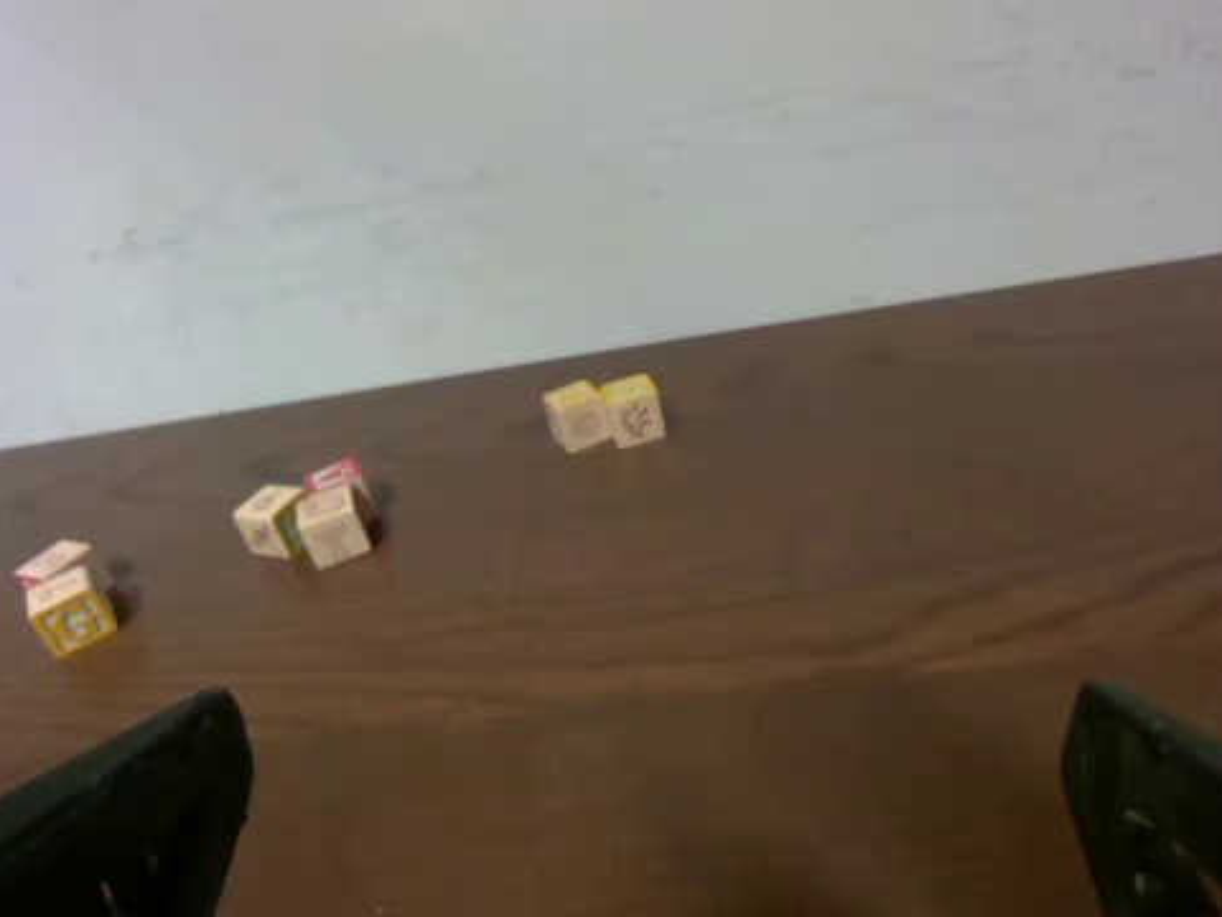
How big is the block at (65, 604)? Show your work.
True size ≈ 3.8 cm
Edge pixels: (53, 580), (86, 646)
Size in the image = √((86 − 53)² + (646 − 580)²) = 74 px
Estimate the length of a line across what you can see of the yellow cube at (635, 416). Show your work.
True size ≈ 4.0 cm
Edge pixels: (625, 378), (642, 442)
Size in the image = √((642 − 625)² + (442 − 378)²) = 66 px
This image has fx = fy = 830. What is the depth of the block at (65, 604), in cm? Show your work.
Distance from the camera = focal length × true size ÷ size in the image = 830 × 3.8 ÷ 74 = 42.6 cm
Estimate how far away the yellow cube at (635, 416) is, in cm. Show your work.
Distance from the camera = focal length × true size ÷ size in the image = 830 × 4.0 ÷ 66 = 50.3 cm
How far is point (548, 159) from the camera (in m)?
0.55
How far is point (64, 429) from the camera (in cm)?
68.5
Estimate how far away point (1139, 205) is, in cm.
54.5
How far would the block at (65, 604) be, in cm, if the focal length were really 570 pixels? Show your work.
Distance from the camera = focal length × true size ÷ size in the image = 570 × 3.8 ÷ 74 = 29.3 cm
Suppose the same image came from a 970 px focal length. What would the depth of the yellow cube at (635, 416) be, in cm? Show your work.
Distance from the camera = focal length × true size ÷ size in the image = 970 × 4.0 ÷ 66 = 58.8 cm
